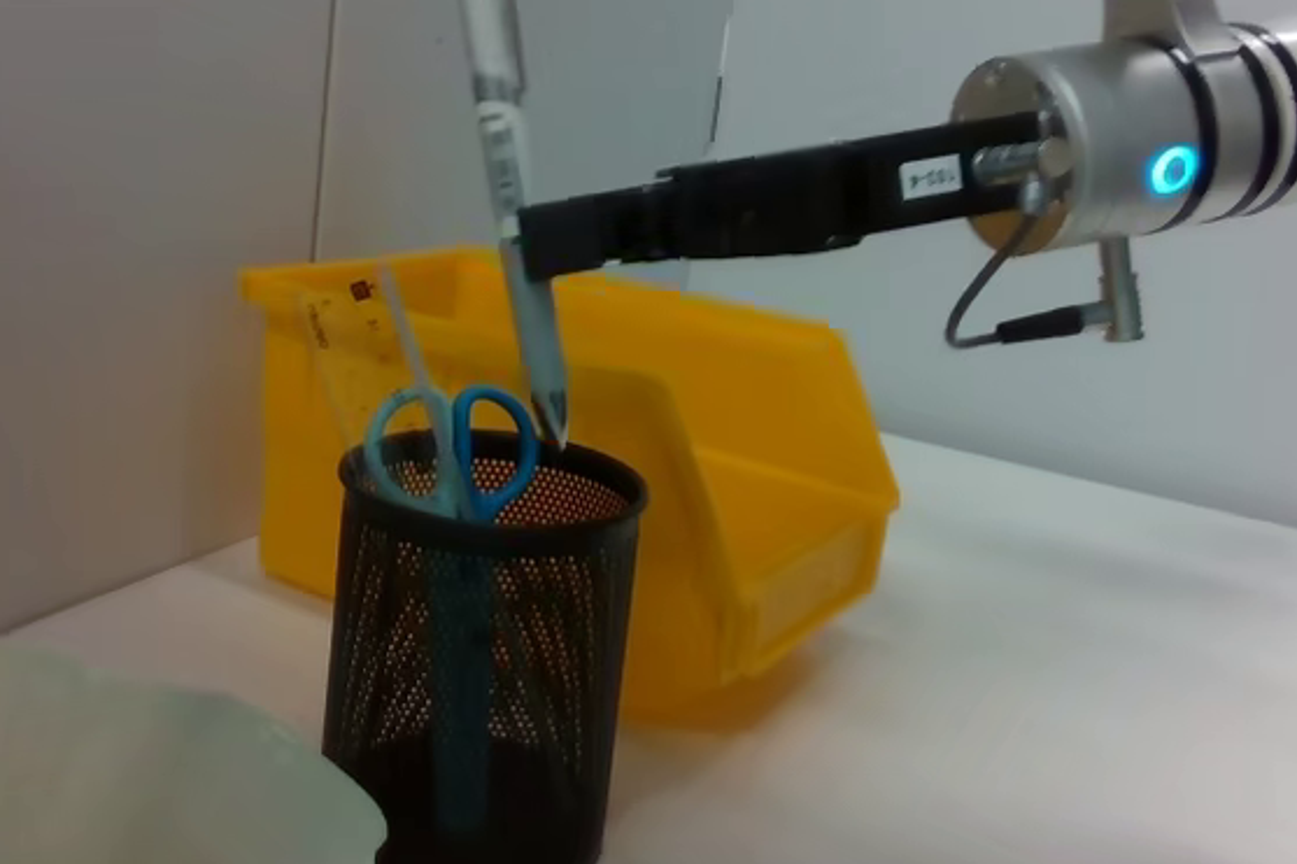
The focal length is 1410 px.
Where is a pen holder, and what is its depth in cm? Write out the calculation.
Location: (478, 636)
Endpoints: (331, 656), (619, 674)
Apparent span = sqrt((619 - 331)^2 + (674 - 656)^2) = 289 px
Real span ≈ 7.6 cm
Depth = focal length * real span / apparent span = 1410 * 7.6 / 289 = 37.1 cm
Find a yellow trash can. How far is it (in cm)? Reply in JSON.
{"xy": [736, 408], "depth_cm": 56.6}
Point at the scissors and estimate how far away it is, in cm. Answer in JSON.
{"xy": [457, 497], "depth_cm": 36.2}
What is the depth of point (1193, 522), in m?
0.77
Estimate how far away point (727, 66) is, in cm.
91.8
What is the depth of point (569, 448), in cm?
41.1
